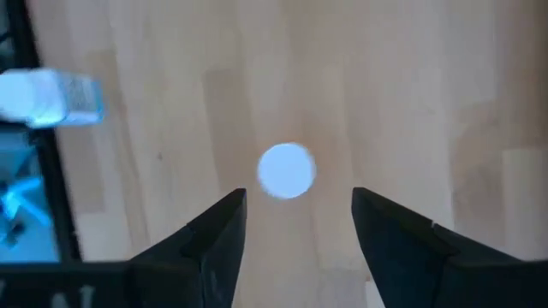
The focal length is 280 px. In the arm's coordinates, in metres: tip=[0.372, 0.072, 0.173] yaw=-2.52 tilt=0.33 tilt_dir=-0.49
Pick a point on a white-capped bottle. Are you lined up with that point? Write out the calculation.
White-capped bottle: at (287, 171)
Spot straight below the gripper: (304, 169)
Offset right in the picture ≈ -0.013 m
Offset up in the picture ≈ -0.001 m
Picture right, in the arm's axes = (cos(yaw), sin(yaw)) = (cos(-2.52), sin(-2.52)) = (-0.813, -0.582)
Picture up, in the arm's axes = (-sin(yaw), cos(yaw)) = (0.582, -0.813)
Move = offset right × picture right + offset up × picture up = -0.013 × (-0.813, -0.582) + (-0.001) × (0.582, -0.813) = (0.010, 0.008) m
Target = tip + move = (0.372, 0.072) + (0.010, 0.008) = (0.382, 0.080) m
Distance to move = √(0.010² + 0.008²) = 0.013 m
Lined up (within 0.02 m)? 0.013 < 0.02, so yes
